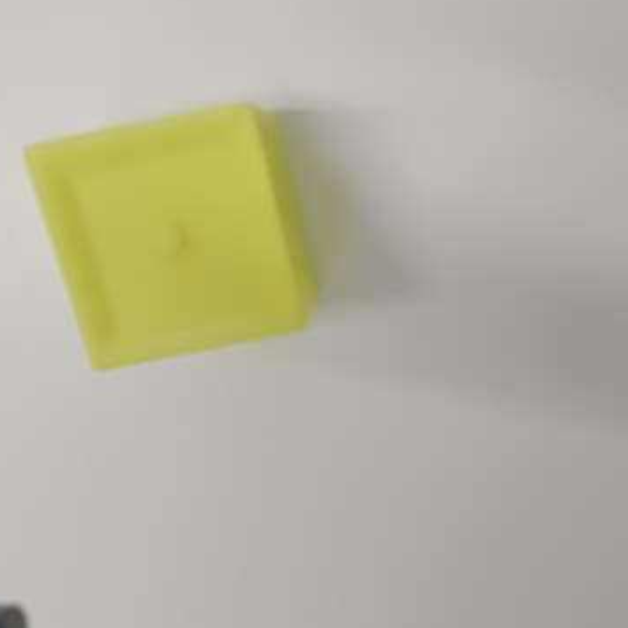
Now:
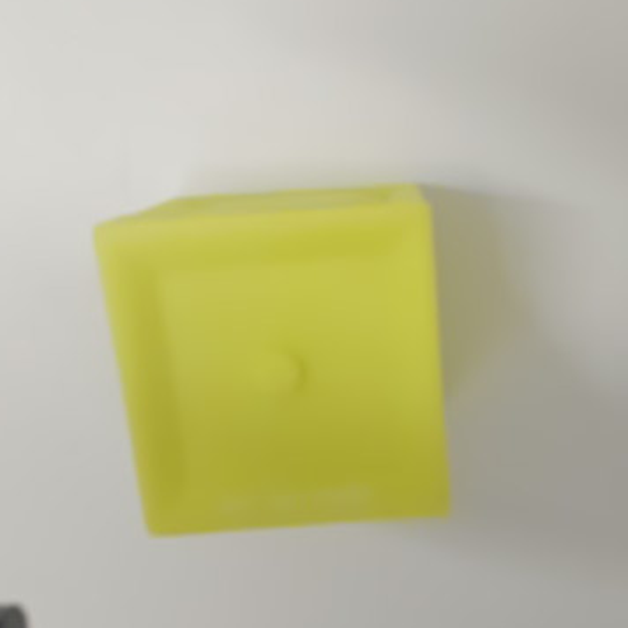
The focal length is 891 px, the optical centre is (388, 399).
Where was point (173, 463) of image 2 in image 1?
[103, 314]
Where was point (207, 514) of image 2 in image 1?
[133, 349]
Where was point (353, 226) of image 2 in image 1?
[201, 127]
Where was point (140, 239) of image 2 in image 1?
[56, 154]
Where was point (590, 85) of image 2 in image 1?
[385, 22]
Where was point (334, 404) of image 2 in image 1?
[209, 258]
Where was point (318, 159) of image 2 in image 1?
[195, 103]
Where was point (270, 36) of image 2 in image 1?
[146, 15]
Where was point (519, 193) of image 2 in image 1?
[348, 109]
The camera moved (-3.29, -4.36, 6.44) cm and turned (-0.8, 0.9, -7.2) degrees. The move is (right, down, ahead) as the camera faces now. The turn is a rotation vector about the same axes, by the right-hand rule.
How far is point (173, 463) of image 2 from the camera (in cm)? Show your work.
In image 1: (103, 314)
Lens distortion: small
With the camera's turn undone = (103, 314) rotated by (0.8, -0.9, 7.2) degrees = (101, 265)
Parallax in y = 265 − 463 = -198 px
Pixels from centre = 265 − 399 = -134 px
Depth = (focal length × move down − pixels from centre × move ahead) ÷ parallax = (891 × (-4.36) − (-134) × 6.44) ÷ (-198) = (-3884.76 − (-862.96)) ÷ (-198) = -3021.8 ÷ (-198) = 15.3 cm
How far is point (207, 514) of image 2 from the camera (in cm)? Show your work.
In image 1: (133, 349)
Lens distortion: small
With the camera's turn undone = (133, 349) rotated by (0.8, -0.9, 7.2) degrees = (127, 304)
Parallax in y = 304 − 514 = -210 px
Pixels from centre = 304 − 399 = -95 px
Depth = (focal length × move down − pixels from centre × move ahead) ÷ parallax = (891 × (-4.36) − (-95) × 6.44) ÷ (-210) = (-3884.76 − (-611.8)) ÷ (-210) = -3272.96 ÷ (-210) = 15.6 cm
